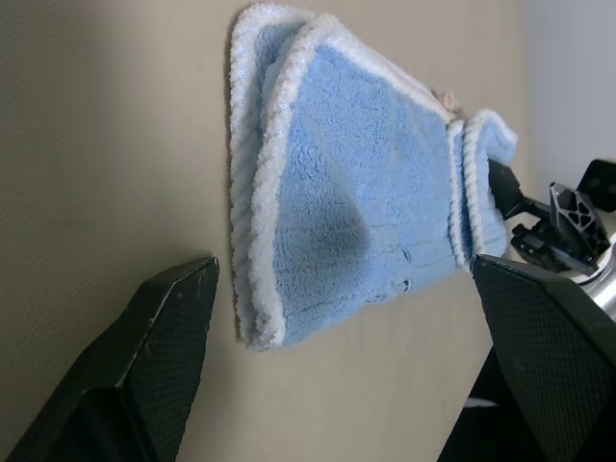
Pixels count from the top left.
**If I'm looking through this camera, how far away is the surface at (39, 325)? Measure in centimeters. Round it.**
~7 cm

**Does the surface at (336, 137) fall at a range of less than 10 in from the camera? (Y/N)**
Y

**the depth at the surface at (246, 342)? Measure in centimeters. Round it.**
~11 cm

